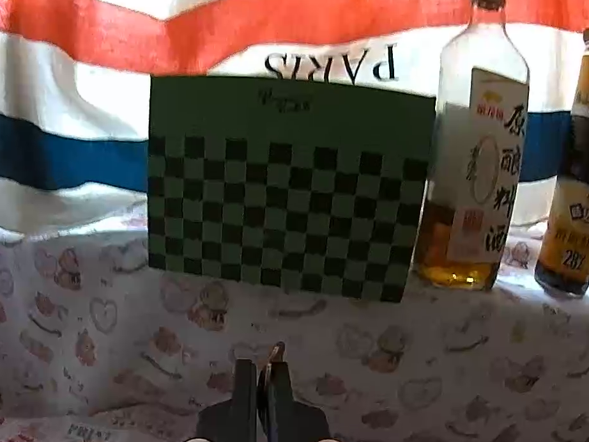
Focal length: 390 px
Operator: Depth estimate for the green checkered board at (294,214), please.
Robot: Approximately 233 mm
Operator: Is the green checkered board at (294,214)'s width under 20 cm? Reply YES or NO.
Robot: YES
